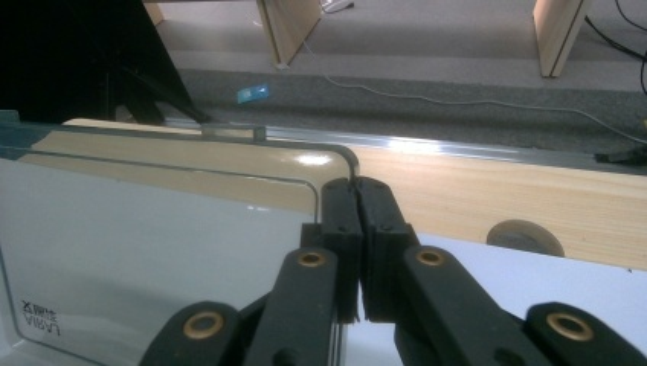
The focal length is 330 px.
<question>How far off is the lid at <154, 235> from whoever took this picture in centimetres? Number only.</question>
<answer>18.4</answer>
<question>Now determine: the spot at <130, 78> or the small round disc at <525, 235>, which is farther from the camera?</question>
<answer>spot at <130, 78></answer>
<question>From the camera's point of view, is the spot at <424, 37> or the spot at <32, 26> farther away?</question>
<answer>spot at <424, 37></answer>
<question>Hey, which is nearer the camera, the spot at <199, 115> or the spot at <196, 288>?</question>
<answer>spot at <196, 288></answer>
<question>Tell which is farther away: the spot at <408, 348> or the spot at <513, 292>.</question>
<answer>spot at <513, 292></answer>
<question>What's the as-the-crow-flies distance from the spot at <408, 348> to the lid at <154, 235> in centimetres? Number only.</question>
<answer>16.0</answer>
